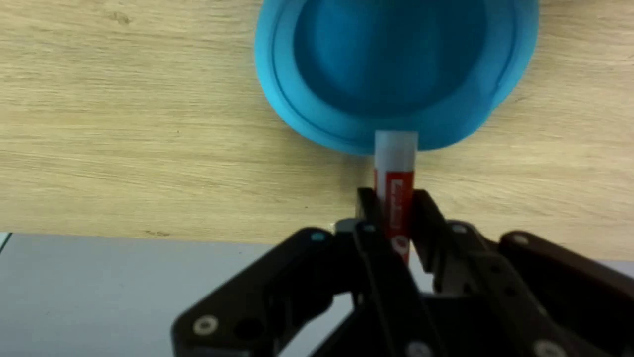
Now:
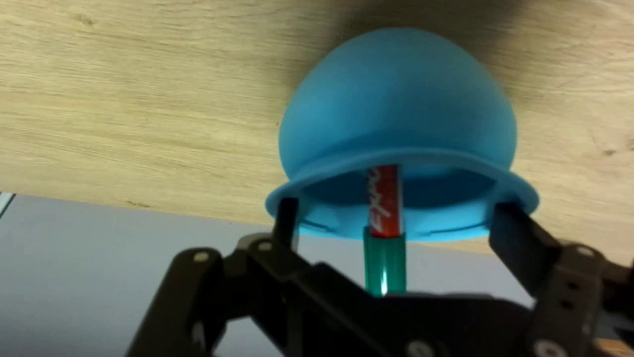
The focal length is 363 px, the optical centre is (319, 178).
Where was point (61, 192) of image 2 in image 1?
[71, 227]
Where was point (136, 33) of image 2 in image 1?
[177, 30]
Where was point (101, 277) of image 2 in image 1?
[105, 323]
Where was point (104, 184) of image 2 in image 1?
[121, 212]
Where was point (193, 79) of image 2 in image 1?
[234, 79]
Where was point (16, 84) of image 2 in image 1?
[33, 101]
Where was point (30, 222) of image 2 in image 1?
[24, 270]
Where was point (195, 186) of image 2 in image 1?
[223, 205]
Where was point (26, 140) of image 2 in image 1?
[39, 167]
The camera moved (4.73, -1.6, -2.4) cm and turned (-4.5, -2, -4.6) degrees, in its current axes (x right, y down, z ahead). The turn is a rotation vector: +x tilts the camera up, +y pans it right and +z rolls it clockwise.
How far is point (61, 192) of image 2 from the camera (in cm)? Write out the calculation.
In image 1: (71, 227)
Lens distortion: small
Corrected for the turn = (71, 227) rotated by (4.5, 2, 4.6) degrees = (88, 179)
Disparity in x = 88 − 61 = 27 px
Pixels from centre = 88 − 319 = -231 px
Depth = (focal length × move right − pixels from centre × move ahead) ÷ disparity = (363 × 4.73 − (-231) × (-2.4)) ÷ 27 = (1716.99 − 554.4) ÷ 27 = 1162.59 ÷ 27 = 43.1 cm
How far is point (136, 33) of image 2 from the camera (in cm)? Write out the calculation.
In image 1: (177, 30)
Lens distortion: small
Corrected for the turn = (177, 30) rotated by (4.5, 2, 4.6) degrees = (200, -13)
Disparity in x = 200 − 136 = 64 px
Pixels from centre = 200 − 319 = -119 px
Depth = (focal length × move right − pixels from centre × move ahead) ÷ disparity = (363 × 4.73 − (-119) × (-2.4)) ÷ 64 = (1716.99 − 285.6) ÷ 64 = 1431.39 ÷ 64 = 22.4 cm
